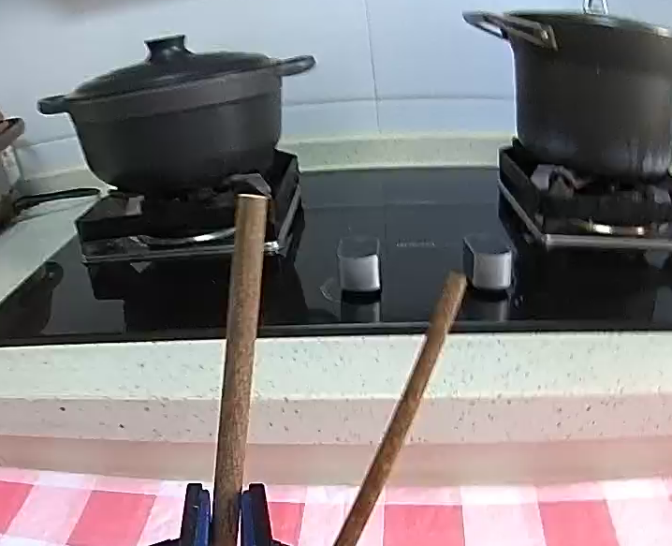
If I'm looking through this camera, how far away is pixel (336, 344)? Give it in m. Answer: 0.403
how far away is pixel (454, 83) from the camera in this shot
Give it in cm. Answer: 84.3
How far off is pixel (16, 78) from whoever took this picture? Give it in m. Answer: 0.842
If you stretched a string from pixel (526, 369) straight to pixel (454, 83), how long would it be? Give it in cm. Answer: 59.6
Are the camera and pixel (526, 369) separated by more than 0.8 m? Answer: Nope
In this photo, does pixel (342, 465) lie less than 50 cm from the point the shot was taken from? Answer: Yep
